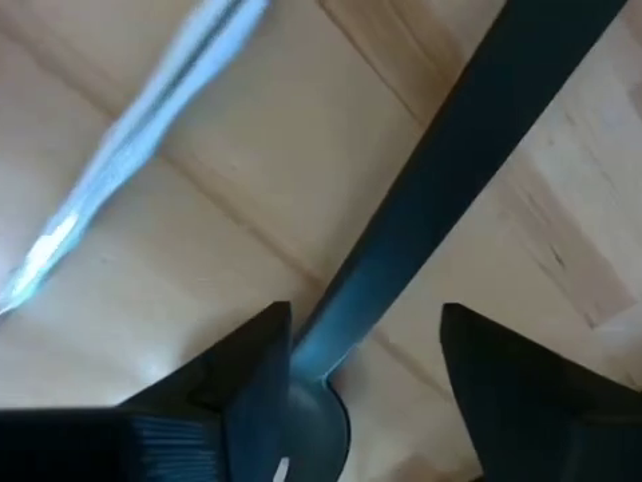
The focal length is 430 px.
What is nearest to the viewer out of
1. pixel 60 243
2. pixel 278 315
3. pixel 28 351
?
pixel 278 315

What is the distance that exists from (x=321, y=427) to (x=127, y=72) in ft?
0.433

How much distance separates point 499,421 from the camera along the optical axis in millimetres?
77

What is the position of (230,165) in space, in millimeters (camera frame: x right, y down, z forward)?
(-25, -21, 120)

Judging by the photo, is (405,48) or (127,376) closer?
(405,48)

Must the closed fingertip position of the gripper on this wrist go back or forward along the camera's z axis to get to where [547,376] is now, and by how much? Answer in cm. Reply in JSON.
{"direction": "back", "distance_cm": 4.2}

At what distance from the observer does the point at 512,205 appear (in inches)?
5.02

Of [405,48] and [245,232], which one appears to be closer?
[405,48]

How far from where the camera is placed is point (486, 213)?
0.129 metres

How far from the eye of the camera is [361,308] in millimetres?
135

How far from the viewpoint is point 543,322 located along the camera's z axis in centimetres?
15.0

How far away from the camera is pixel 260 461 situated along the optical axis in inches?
3.06

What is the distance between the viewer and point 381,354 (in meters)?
0.156

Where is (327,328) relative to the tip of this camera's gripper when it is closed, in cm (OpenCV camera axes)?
(-1.0, 0.8, 3.0)

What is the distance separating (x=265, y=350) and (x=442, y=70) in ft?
0.263

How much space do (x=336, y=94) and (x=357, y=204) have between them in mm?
32

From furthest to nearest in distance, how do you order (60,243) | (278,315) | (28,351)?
(28,351), (60,243), (278,315)

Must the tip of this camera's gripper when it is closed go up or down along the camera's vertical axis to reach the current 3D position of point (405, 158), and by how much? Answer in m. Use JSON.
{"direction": "up", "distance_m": 0.043}

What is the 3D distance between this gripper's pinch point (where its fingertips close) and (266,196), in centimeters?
4.6

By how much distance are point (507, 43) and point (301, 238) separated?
0.243 feet

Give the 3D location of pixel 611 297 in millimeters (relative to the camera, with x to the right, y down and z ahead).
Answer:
(100, 19, 145)

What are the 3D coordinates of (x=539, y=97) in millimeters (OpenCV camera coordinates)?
(52, -34, 102)

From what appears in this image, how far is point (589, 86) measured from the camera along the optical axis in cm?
11.1

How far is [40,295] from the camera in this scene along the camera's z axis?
137mm

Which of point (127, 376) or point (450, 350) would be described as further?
point (127, 376)

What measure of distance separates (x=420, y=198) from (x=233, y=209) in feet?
0.175

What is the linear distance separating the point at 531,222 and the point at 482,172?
31 mm
